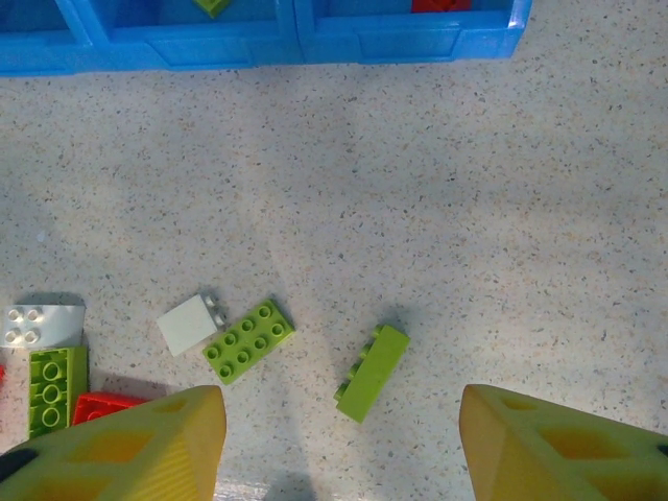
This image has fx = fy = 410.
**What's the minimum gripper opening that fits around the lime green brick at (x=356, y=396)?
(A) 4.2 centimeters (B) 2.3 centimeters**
B

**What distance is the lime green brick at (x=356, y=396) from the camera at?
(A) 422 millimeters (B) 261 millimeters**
B

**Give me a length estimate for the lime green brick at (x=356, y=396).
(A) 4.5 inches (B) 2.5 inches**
B

